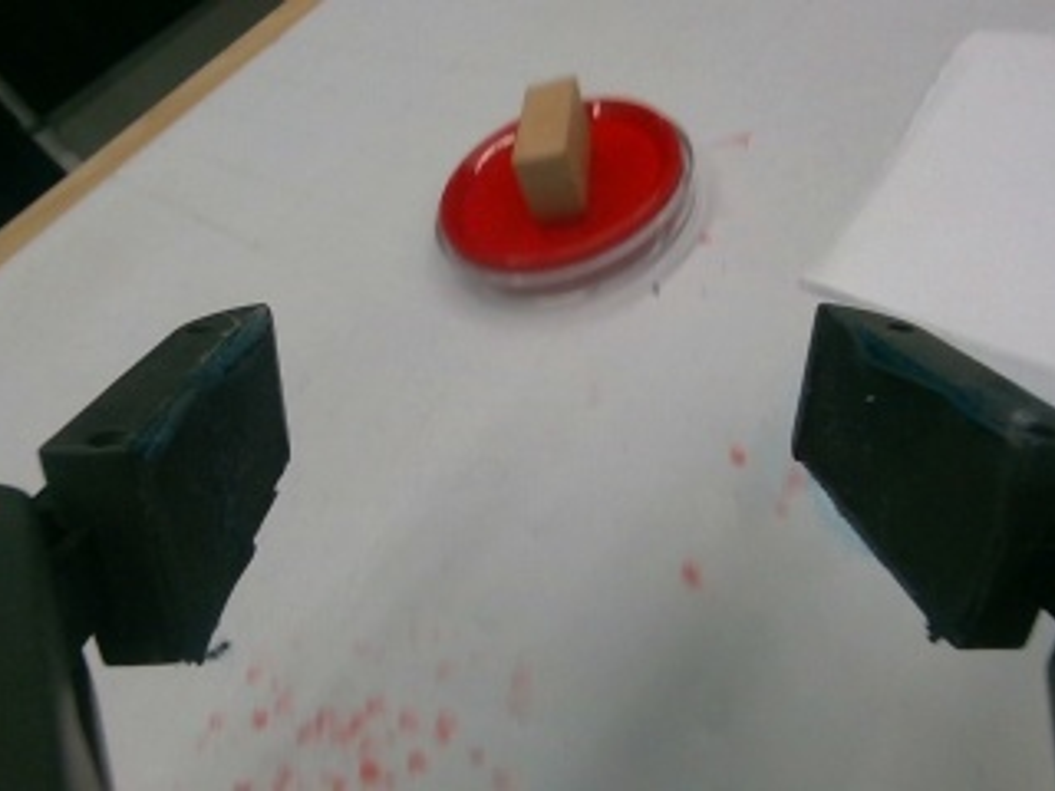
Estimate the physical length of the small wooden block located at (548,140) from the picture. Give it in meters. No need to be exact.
0.04
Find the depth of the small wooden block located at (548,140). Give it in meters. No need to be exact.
0.19
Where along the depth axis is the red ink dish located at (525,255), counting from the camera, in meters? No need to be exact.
0.20
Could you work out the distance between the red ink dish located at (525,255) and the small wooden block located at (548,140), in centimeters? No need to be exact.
3
